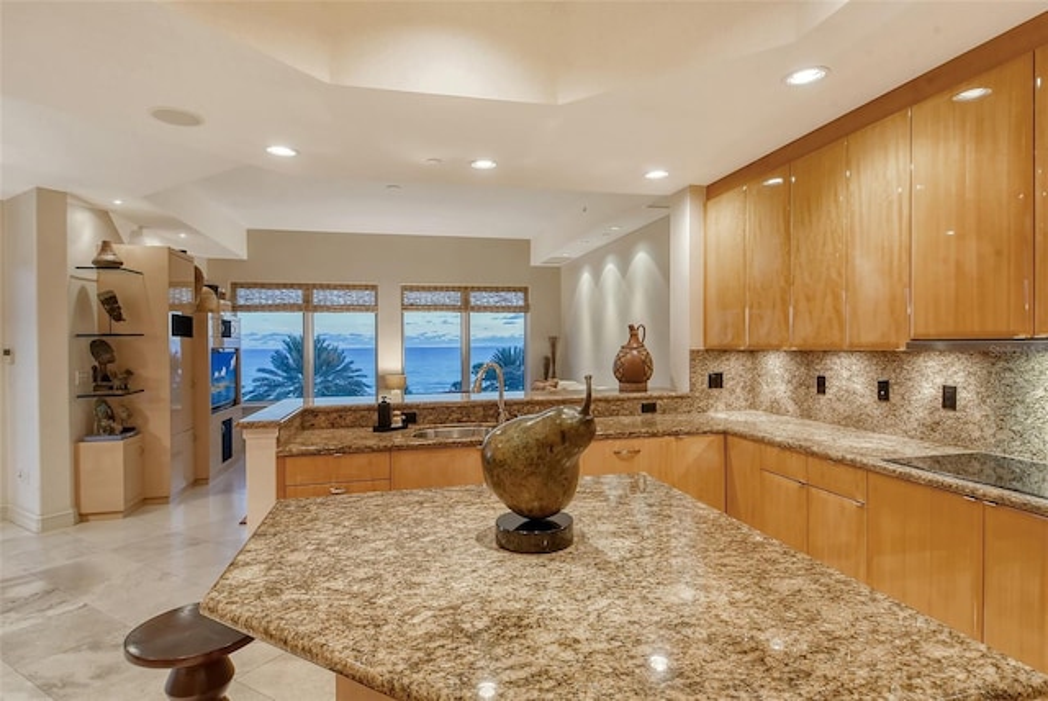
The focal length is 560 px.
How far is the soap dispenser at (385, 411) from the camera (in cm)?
318.6
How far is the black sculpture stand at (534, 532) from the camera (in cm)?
128.3
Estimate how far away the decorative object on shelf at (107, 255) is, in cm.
443.0
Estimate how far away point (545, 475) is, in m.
1.230
